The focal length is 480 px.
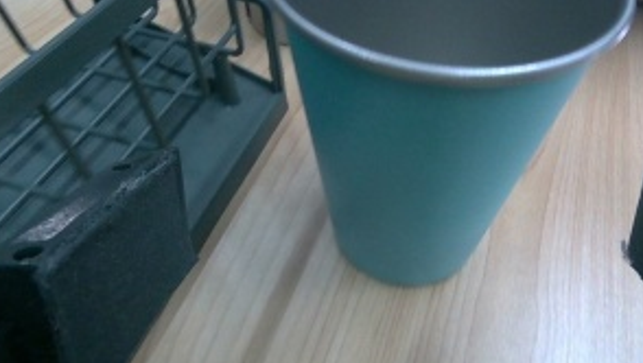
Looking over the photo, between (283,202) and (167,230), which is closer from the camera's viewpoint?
(167,230)

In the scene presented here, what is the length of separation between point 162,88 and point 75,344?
16.3 centimetres

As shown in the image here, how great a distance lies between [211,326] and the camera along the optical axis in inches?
6.90

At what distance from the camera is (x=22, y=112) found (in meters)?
0.105

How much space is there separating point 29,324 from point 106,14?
8.1 centimetres

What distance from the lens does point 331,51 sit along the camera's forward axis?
0.302 feet

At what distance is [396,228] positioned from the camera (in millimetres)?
141

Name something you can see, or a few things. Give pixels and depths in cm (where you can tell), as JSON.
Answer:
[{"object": "teal metal cup", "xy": [438, 99], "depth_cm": 9.1}, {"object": "dark wire basket", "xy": [66, 112]}]

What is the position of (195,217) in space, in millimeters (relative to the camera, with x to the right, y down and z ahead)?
(-47, 13, 186)

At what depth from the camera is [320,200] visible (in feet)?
0.678

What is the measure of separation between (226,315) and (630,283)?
15.3cm

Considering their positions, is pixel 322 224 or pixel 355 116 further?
pixel 322 224

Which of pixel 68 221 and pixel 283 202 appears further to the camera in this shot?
pixel 283 202

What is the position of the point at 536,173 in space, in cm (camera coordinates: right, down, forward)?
(9.9, -0.3, 20.9)

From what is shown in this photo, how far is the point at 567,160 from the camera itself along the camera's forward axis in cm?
21.2

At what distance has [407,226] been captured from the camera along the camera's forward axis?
13.9 centimetres

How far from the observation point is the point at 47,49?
0.107m

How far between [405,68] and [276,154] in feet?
0.464
